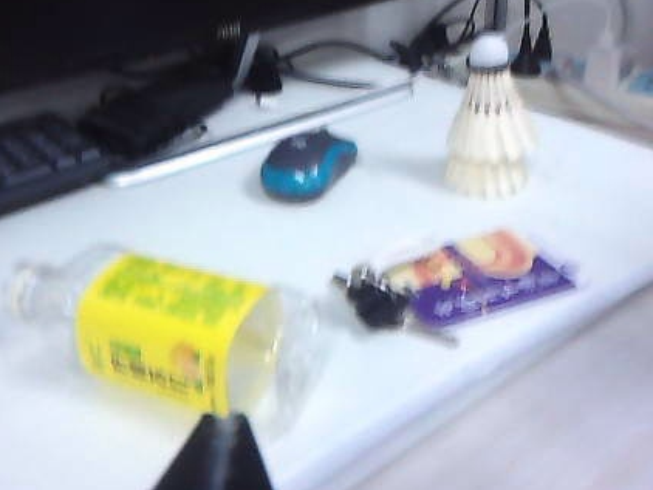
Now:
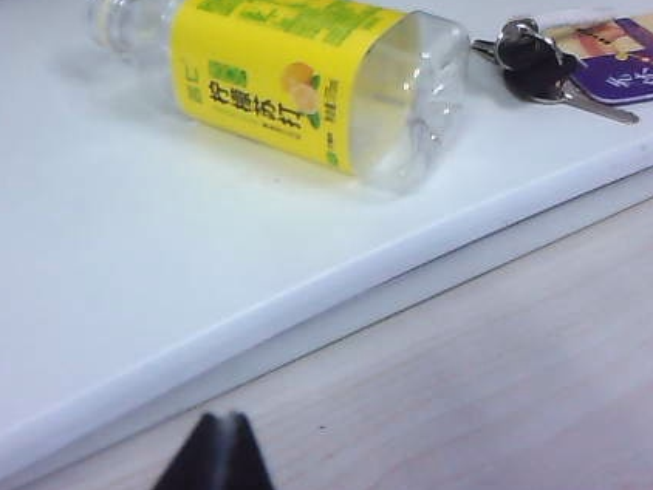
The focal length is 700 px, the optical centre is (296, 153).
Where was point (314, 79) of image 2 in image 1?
[196, 355]
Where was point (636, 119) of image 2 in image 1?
[458, 345]
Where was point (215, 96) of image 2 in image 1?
[116, 369]
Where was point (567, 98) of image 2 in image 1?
[405, 326]
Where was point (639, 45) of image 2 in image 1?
[459, 273]
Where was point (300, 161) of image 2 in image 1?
[192, 413]
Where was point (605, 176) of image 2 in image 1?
[436, 398]
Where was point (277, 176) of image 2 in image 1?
[172, 431]
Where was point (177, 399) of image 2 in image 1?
out of view
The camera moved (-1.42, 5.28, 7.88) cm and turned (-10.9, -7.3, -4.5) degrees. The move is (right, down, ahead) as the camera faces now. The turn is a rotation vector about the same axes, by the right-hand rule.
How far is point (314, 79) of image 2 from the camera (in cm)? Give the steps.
In image 1: (196, 355)
Lens distortion: small
Corrected for the turn = (196, 355) rotated by (10.9, 7.3, 4.5) degrees = (278, 211)
Parallax in y = 211 − 79 = 132 px
Pixels from centre = 211 − 153 = 58 px
Depth = (focal length × move down − pixels from centre × move ahead) / parallax = (700 × 5.28 − 58 × 7.88) / 132 = (3696 − 457.04) / 132 = 3238.96 / 132 = 24.5 cm
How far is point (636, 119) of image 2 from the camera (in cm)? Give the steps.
In image 1: (458, 345)
Lens distortion: small
Corrected for the turn = (458, 345) rotated by (10.9, 7.3, 4.5) degrees = (537, 227)
Parallax in y = 227 − 119 = 108 px
Pixels from centre = 227 − 153 = 74 px
Depth = (focal length × move down − pixels from centre × move ahead) / parallax = (700 × 5.28 − 74 × 7.88) / 108 = (3696 − 583.12) / 108 = 3112.88 / 108 = 28.8 cm
